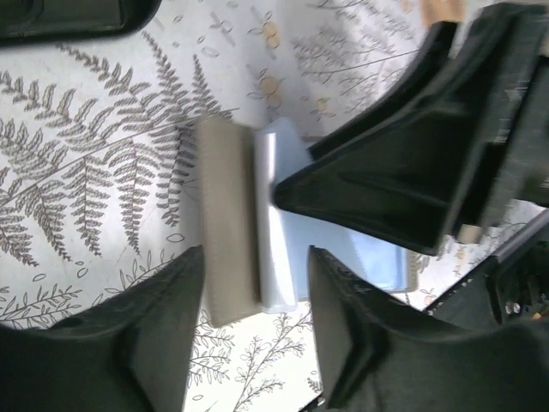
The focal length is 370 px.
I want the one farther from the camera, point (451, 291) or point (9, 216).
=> point (451, 291)
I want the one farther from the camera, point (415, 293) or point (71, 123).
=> point (415, 293)
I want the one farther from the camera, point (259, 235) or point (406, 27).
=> point (406, 27)
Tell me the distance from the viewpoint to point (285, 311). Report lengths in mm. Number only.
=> 196
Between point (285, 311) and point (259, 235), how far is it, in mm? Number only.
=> 43
